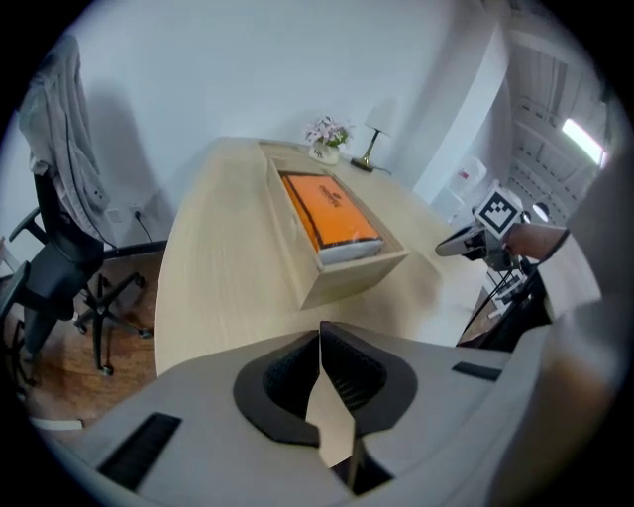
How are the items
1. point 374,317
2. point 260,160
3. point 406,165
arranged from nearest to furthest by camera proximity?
1. point 374,317
2. point 260,160
3. point 406,165

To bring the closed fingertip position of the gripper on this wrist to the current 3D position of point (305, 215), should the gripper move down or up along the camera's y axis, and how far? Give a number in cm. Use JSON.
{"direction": "up", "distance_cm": 9.2}

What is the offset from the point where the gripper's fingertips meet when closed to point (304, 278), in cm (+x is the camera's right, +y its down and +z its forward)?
(-2.0, -3.0, 1.6)

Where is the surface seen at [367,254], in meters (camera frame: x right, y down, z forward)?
(0.053, 0.003, 0.161)

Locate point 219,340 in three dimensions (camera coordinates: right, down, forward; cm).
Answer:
(-9.3, 8.3, 11.3)

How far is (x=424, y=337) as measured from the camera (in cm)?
17.6

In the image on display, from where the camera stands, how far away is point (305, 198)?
17.3cm

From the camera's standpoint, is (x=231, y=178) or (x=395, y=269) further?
(x=231, y=178)

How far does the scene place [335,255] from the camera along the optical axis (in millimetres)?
140

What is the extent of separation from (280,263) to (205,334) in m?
0.116

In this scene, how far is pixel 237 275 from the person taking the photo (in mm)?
161

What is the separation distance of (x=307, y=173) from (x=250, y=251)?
0.153 metres

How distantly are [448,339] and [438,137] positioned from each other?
1.335 metres

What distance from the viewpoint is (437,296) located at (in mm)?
239

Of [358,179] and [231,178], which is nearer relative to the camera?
[231,178]

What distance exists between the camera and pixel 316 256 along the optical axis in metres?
0.106

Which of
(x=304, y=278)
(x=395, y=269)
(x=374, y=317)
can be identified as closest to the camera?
(x=304, y=278)

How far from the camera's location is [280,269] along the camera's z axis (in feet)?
0.605

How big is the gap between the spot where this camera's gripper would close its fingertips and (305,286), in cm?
3.5

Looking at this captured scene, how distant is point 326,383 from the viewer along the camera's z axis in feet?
0.392

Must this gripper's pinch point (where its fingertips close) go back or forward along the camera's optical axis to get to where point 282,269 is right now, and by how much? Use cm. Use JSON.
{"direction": "forward", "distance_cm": 7.5}

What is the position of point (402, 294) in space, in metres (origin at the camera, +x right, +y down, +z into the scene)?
(0.135, 0.069, 0.217)

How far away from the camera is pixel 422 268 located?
0.279m

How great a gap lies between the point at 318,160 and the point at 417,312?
59.7 cm

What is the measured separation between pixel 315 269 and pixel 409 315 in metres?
0.184

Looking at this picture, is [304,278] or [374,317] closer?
[304,278]

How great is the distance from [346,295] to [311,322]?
0.054 m
